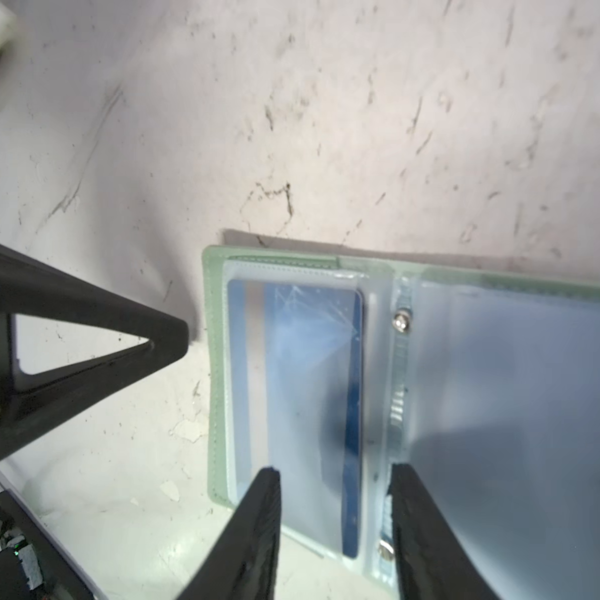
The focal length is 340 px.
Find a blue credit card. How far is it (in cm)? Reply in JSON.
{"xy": [292, 326], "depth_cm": 12.2}
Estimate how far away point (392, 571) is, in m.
0.115
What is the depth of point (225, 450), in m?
0.154
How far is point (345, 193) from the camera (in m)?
0.106
